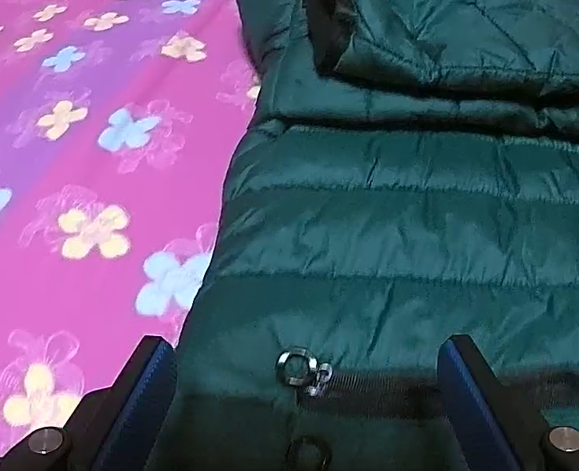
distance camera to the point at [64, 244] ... 9 inches.
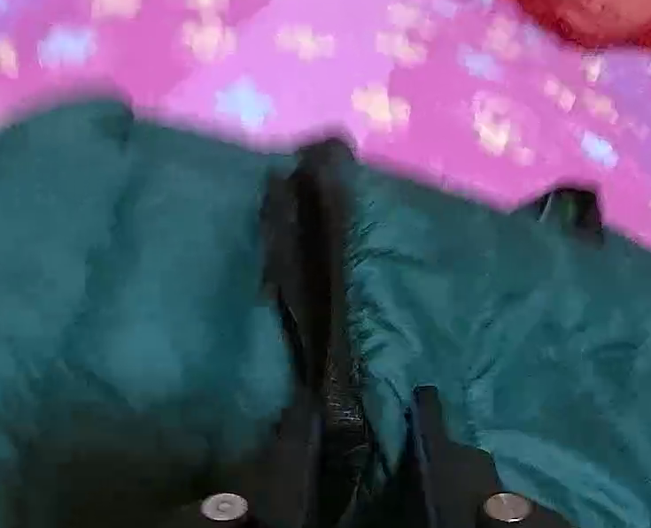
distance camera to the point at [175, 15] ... 14 inches.
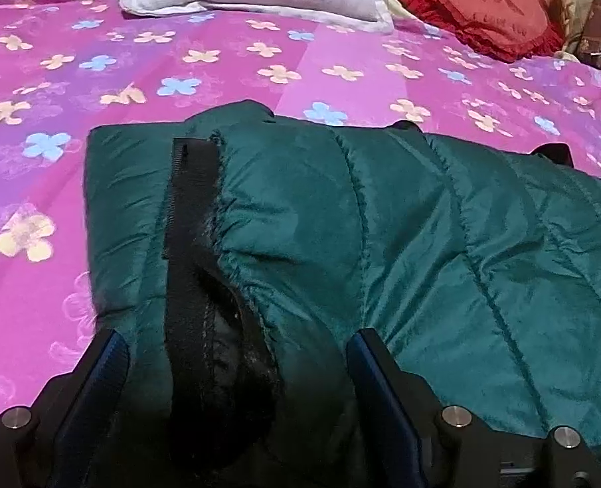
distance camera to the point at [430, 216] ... 5 inches.
